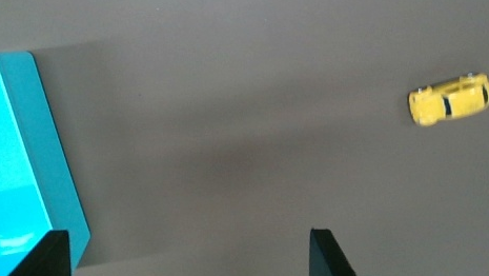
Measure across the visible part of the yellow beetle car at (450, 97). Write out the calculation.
Physical size ≈ 5.1 cm
Edge pixels: (446, 81), (457, 118)
Size in pixels = sqrt((457 - 446)^2 + (118 - 81)^2) = 39 px
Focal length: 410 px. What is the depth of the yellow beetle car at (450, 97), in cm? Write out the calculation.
Depth = focal length * physical size / size in pixels = 410 * 5.1 / 39 = 53.6 cm
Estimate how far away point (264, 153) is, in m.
0.583
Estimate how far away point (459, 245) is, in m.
0.593
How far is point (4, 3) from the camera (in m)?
0.563
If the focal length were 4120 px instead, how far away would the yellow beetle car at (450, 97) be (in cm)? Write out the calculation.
Depth = focal length * physical size / size in pixels = 4120 * 5.1 / 39 = 538.8 cm
